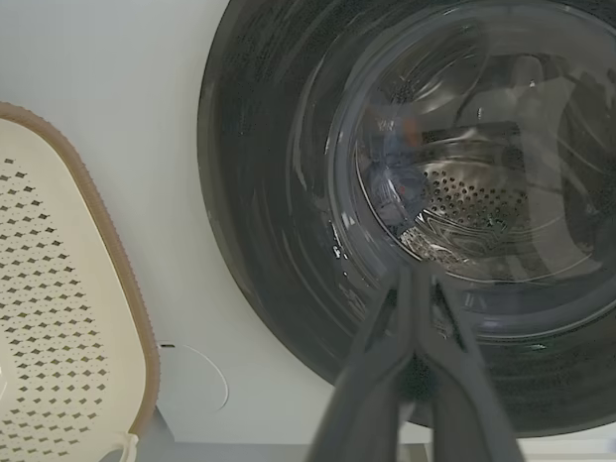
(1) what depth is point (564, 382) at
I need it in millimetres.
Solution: 387 mm
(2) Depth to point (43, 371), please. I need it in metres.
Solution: 0.486 m
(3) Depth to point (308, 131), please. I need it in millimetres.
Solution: 373 mm
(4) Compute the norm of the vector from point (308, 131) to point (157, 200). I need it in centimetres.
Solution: 17.1 cm
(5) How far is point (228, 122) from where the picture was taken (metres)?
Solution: 0.370 m
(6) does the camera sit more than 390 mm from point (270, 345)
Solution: yes
